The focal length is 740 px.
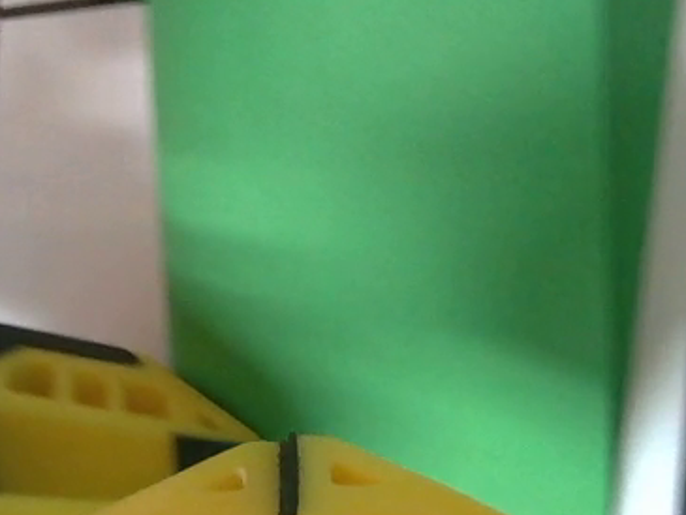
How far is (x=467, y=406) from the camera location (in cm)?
13.8

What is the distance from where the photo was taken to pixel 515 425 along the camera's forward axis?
5.28 inches

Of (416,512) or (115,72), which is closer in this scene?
(416,512)

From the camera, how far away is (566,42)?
0.125 meters

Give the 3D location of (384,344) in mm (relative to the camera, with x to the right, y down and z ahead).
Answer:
(8, 17, 145)

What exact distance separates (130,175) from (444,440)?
0.332 feet

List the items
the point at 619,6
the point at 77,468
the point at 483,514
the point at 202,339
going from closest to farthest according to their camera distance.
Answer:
1. the point at 483,514
2. the point at 619,6
3. the point at 77,468
4. the point at 202,339

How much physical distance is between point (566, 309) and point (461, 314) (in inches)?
0.72

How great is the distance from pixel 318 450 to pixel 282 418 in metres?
0.074

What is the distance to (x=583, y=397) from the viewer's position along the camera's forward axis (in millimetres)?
129

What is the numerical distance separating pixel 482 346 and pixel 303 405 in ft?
0.136

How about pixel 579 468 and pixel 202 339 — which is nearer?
pixel 579 468

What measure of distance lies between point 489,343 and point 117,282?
0.100 m

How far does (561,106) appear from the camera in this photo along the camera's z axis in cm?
12.6

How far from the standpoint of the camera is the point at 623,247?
0.410 feet

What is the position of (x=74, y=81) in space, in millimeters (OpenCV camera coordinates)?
(-74, -48, 196)

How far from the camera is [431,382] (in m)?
0.141

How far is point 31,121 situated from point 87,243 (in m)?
0.044

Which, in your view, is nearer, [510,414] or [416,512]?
[416,512]

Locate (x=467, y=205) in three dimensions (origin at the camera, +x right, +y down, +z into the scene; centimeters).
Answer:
(2.2, -0.9, 13.4)

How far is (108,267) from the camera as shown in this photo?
0.191 metres

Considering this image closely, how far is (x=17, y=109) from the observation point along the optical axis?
21.1 centimetres

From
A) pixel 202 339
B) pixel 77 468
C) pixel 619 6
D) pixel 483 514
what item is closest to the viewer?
pixel 483 514
